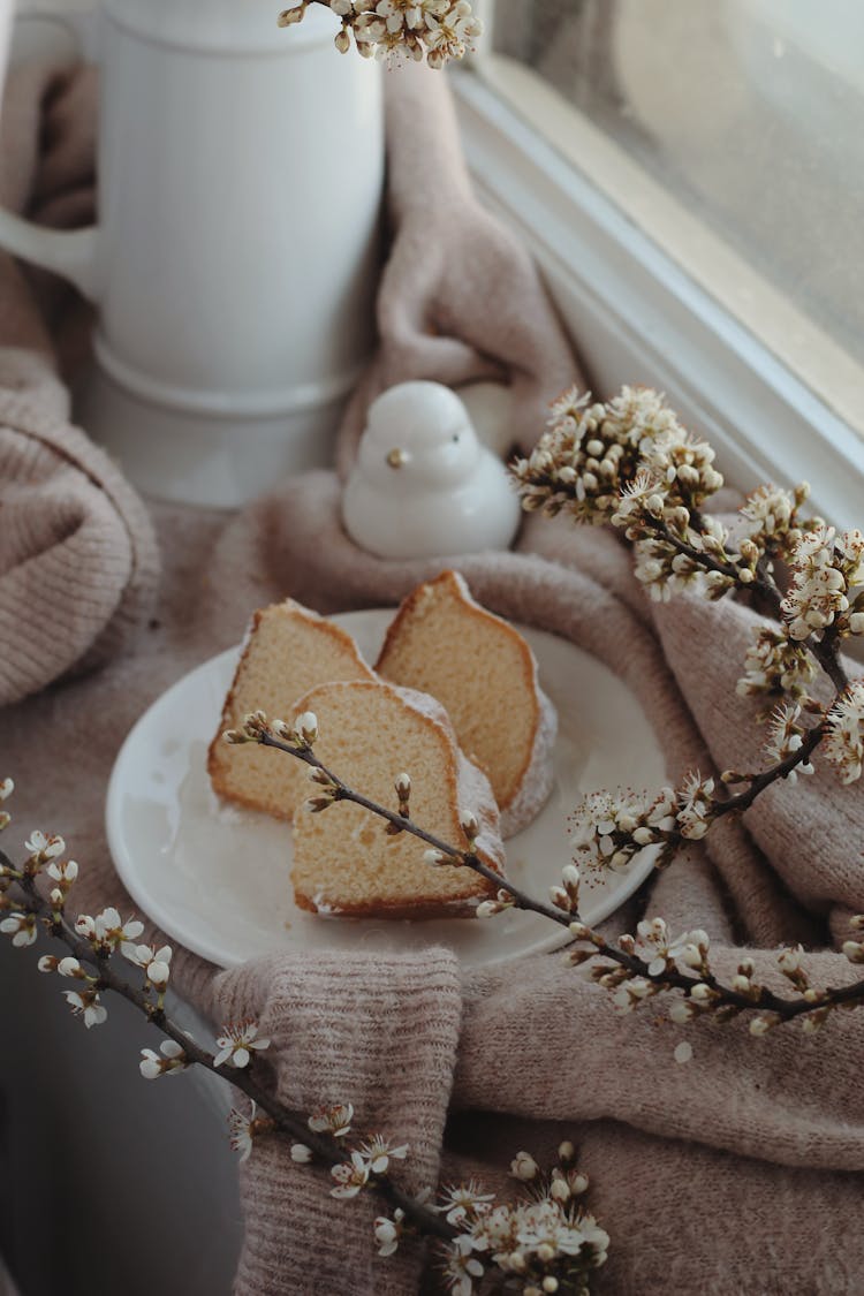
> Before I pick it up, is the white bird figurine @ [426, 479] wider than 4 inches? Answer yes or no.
No.
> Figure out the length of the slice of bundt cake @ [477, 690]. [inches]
3.5
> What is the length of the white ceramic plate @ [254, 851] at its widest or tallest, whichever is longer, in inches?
7.8
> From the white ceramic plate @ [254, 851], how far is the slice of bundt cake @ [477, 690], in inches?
3.9
